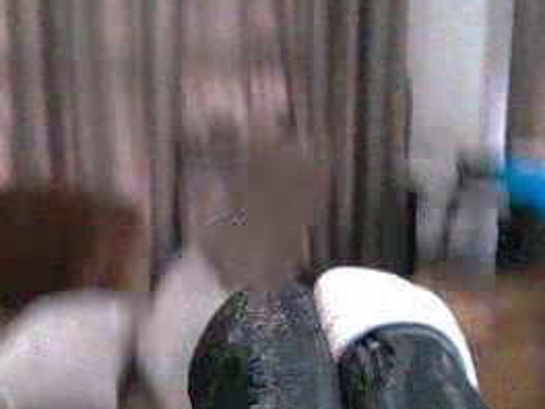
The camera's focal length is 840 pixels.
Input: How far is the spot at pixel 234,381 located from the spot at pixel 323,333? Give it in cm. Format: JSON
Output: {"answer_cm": 1.5}
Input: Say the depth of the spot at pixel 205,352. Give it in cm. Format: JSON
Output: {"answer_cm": 8.5}
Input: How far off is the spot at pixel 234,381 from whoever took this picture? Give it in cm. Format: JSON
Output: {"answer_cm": 7.2}
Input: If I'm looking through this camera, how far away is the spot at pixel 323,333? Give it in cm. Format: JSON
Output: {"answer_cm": 8.4}
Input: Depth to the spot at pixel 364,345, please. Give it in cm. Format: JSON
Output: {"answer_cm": 8.1}
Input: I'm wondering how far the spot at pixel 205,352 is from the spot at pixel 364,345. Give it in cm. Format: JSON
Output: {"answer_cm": 1.6}
